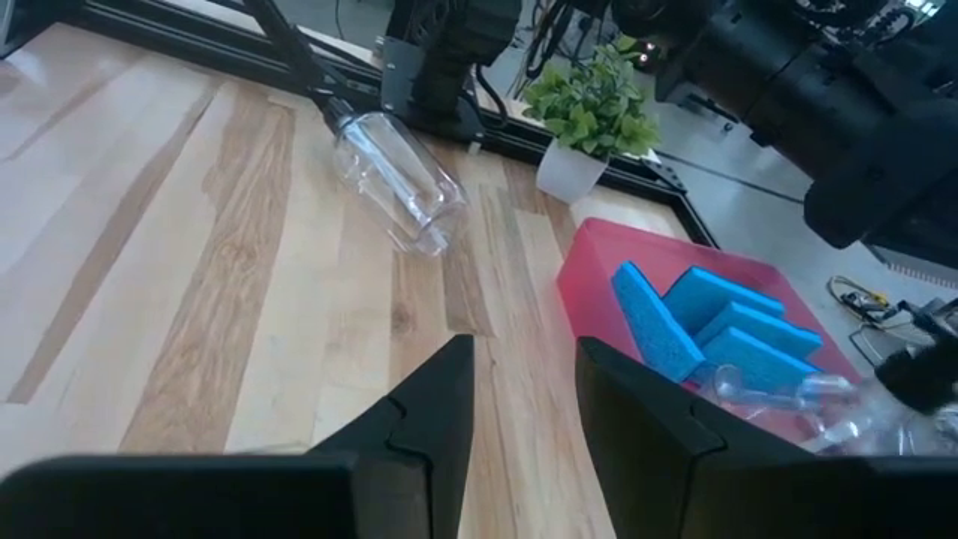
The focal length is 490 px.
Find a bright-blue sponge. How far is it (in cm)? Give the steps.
Pixel: (674, 357)
Edge pixels: (613, 277), (688, 376)
Size in the image = √((688 − 613)² + (376 − 277)²) = 124 px
Actual size ≈ 10.2 cm
Depth = focal length × actual size ÷ size in the image = 490 × 10.2 ÷ 124 = 40.3 cm
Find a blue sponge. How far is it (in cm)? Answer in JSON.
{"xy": [797, 342], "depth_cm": 44.3}
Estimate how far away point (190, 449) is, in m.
0.253
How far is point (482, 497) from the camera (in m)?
0.296
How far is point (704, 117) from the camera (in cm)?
446.3
